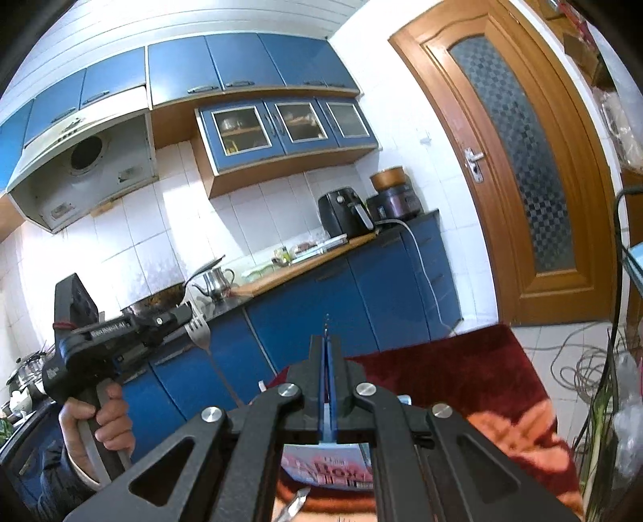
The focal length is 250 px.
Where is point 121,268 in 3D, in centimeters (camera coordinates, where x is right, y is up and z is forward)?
(-101.6, 5.1, 94.5)

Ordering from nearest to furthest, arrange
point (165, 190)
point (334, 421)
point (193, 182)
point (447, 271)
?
point (334, 421), point (165, 190), point (193, 182), point (447, 271)

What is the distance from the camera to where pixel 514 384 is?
256 millimetres

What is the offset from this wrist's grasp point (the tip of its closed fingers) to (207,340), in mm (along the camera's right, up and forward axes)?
(-128, -32, 117)

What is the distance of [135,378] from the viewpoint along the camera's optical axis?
0.58 m

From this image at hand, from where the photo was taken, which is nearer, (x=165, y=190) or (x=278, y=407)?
(x=278, y=407)

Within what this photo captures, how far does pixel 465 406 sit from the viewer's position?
27.8 centimetres

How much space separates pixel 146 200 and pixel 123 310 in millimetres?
649

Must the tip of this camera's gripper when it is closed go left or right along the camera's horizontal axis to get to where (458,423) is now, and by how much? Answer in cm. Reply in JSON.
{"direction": "right", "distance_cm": 4.2}

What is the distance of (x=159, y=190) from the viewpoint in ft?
3.48

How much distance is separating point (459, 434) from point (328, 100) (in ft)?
5.55

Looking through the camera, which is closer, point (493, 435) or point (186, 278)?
point (493, 435)

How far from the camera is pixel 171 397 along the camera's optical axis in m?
0.64

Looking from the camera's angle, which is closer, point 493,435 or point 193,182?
point 493,435

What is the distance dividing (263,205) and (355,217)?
54.0 cm

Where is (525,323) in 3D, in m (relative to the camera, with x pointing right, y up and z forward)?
(1.168, -0.257, 1.048)

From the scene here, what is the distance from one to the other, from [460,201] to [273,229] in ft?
3.64

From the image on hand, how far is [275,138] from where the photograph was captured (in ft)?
3.55

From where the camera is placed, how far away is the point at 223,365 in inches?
29.18

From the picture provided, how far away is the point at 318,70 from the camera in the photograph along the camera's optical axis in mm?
1156

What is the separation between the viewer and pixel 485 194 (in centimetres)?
100.5

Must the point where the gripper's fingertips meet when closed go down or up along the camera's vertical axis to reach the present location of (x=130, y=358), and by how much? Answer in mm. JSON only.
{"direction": "down", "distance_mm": 48}

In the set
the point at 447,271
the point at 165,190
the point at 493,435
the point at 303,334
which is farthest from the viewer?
the point at 447,271

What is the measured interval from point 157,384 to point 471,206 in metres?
1.68

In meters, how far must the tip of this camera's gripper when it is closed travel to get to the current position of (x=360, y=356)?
0.46

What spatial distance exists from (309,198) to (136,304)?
117.7 cm

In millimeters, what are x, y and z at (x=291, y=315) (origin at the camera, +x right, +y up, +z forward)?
(-112, -130, 876)
